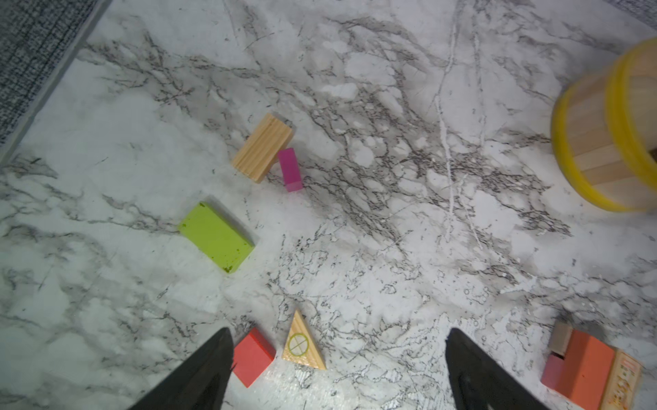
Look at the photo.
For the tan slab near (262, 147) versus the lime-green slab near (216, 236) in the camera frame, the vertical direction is up.
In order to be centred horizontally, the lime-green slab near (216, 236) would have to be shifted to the right.
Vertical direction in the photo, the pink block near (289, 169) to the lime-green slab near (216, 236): down.
